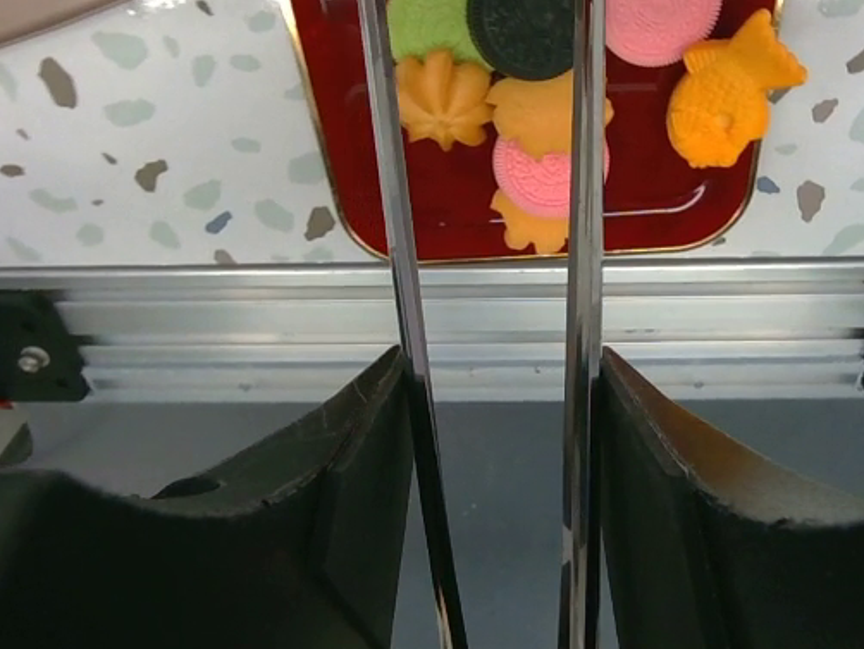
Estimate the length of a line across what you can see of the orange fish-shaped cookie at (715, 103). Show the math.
Real size: about 5.1 cm
Edge pixels: (668, 133), (795, 53)
Size in the image = sqrt((795 - 668)^2 + (133 - 53)^2) = 150 px
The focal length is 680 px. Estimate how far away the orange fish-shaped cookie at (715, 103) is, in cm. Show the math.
Distance from the camera = focal length * real size / size in the image = 680 * 5.1 / 150 = 23.1 cm
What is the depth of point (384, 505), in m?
0.105
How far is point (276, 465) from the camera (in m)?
0.082
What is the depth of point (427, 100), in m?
0.246
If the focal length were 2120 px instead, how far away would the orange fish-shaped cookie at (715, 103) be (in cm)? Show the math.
Distance from the camera = focal length * real size / size in the image = 2120 * 5.1 / 150 = 72.1 cm
